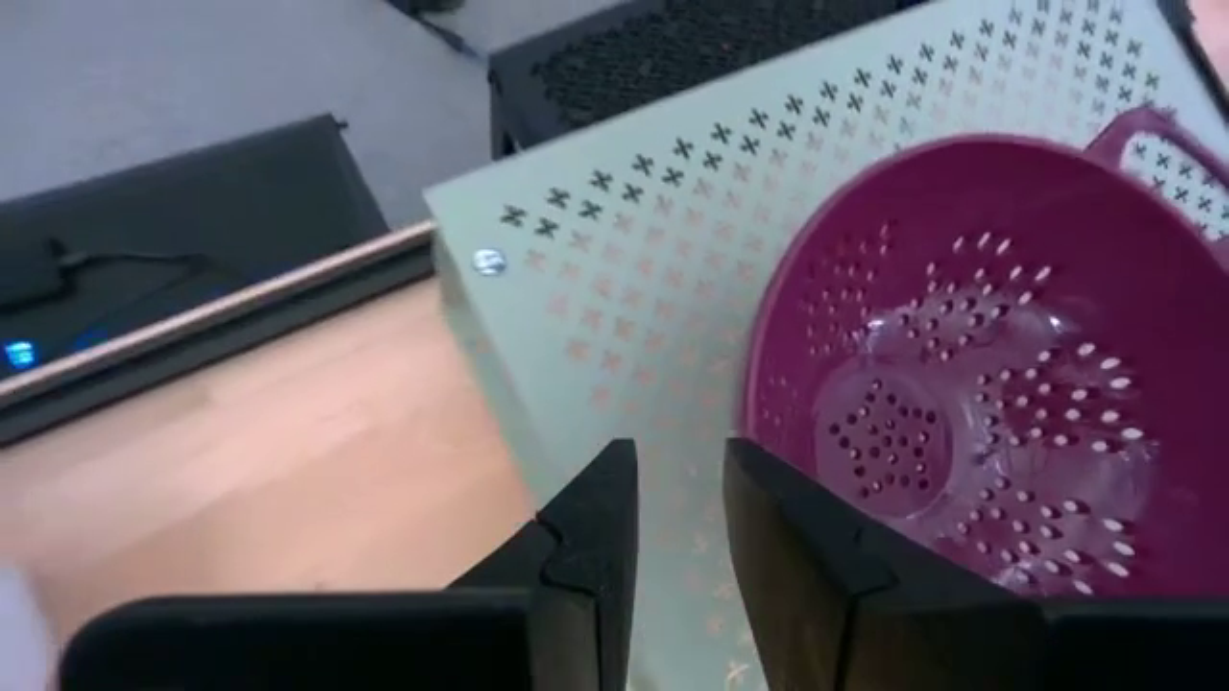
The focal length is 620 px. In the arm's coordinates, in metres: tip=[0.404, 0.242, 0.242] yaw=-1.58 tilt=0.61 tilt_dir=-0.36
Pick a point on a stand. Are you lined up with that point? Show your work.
Stand: pixel (634, 288)
Going straight down, the gripper lands at: (591, 471)
Gap right in the image ~ 0.012 m
Gap up in the image ~ 0.057 m
Image right, in the arm's axes = (cos(yaw), sin(yaw)) = (cos(-1.58), sin(-1.58)) = (-0.009, -1.000)
Image up, in the arm's axes = (-sin(yaw), cos(yaw)) = (1.000, -0.009)
Move = gap right * image right + gap up * image up = 0.012 * (-0.009, -1.000) + 0.057 * (1.000, -0.009) = (0.057, -0.013) m
New position = tip + move = (0.404, 0.242) + (0.057, -0.013) = (0.461, 0.229) m
Distance to move = sqrt(0.057**2 + (-0.013)**2) = 0.058 m
Lined up (within 0.02 m)? 0.058 >= 0.02, so no
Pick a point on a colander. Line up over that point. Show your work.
Colander: pixel (999, 365)
Going straight down, the gripper lands at: (591, 471)
Gap right in the image ~ 0.131 m
Gap up in the image ~ 0.034 m
Image right, in the arm's axes = (cos(yaw), sin(yaw)) = (cos(-1.58), sin(-1.58)) = (-0.009, -1.000)
Image up, in the arm's axes = (-sin(yaw), cos(yaw)) = (1.000, -0.009)
Move = gap right * image right + gap up * image up = 0.131 * (-0.009, -1.000) + 0.034 * (1.000, -0.009) = (0.033, -0.131) m
New position = tip + move = (0.404, 0.242) + (0.033, -0.131) = (0.437, 0.111) m
Distance to move = sqrt(0.033**2 + (-0.131)**2) = 0.135 m
Already lined up (within 0.02 m)? 0.135 >= 0.02, so no
